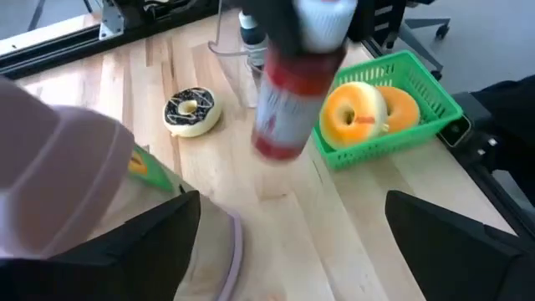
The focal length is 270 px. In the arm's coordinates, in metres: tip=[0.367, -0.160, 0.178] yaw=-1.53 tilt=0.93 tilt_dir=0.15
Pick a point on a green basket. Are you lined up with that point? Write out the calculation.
Green basket: at (422, 92)
Where the gripper would land if it went straight down: (309, 275)
Offset right in the picture ≈ 0.149 m
Offset up in the picture ≈ 0.189 m
Picture right, in the arm's axes = (cos(yaw), sin(yaw)) = (cos(-1.53), sin(-1.53)) = (0.041, -0.999)
Picture up, in the arm's axes = (-sin(yaw), cos(yaw)) = (0.999, 0.041)
Move = offset right * picture right + offset up * picture up = 0.149 * (0.041, -0.999) + 0.189 * (0.999, 0.041) = (0.195, -0.141) m
Target = tip + move = (0.367, -0.160) + (0.195, -0.141) = (0.562, -0.301) m
Length of the move = sqrt(0.195^2 + (-0.141)^2) = 0.241 m
Lined up (within 0.02 m)? 0.241 >= 0.02, so no
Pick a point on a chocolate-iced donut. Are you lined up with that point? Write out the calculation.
Chocolate-iced donut: at (191, 110)
Where the gripper would land if it went straight down: (309, 275)
Offset right in the picture ≈ -0.148 m
Offset up in the picture ≈ 0.214 m
Picture right, in the arm's axes = (cos(yaw), sin(yaw)) = (cos(-1.53), sin(-1.53)) = (0.041, -0.999)
Picture up, in the arm's axes = (-sin(yaw), cos(yaw)) = (0.999, 0.041)
Move = offset right * picture right + offset up * picture up = -0.148 * (0.041, -0.999) + 0.214 * (0.999, 0.041) = (0.208, 0.157) m
Target = tip + move = (0.367, -0.160) + (0.208, 0.157) = (0.575, -0.003) m
Length of the move = sqrt(0.208^2 + 0.157^2) = 0.261 m
Lined up (within 0.02 m)? 0.261 >= 0.02, so no
